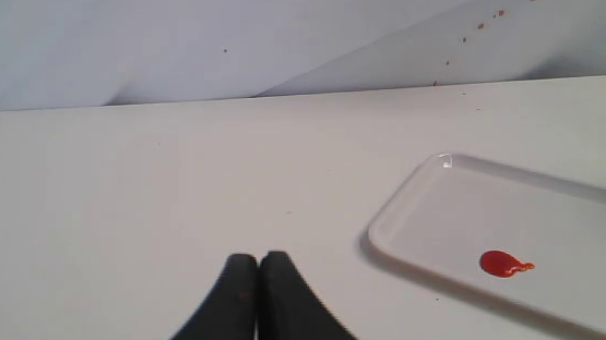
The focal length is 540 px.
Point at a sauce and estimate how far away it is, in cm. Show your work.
Position in the image: (503, 263)
Opposite edges: (479, 264), (533, 264)
Apparent size = 533 − 479 = 54 px
True size ≈ 3.9 cm
Distance from the camera = focal length × true size ÷ apparent size = 540 × 3.9 ÷ 54 = 39.0 cm
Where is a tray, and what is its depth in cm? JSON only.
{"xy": [430, 219], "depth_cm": 45.9}
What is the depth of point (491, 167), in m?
0.523
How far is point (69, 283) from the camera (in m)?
0.408
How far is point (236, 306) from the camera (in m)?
0.097
